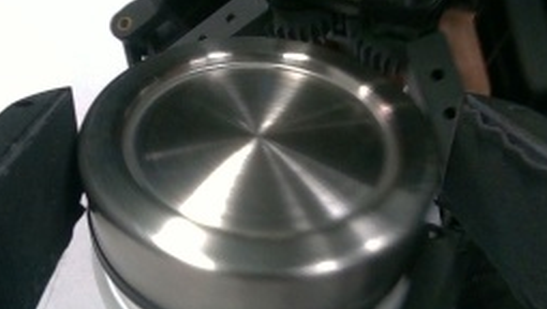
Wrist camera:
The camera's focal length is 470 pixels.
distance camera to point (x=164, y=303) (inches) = 3.1
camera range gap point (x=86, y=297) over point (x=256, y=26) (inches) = 3.3
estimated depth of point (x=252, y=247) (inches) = 3.0
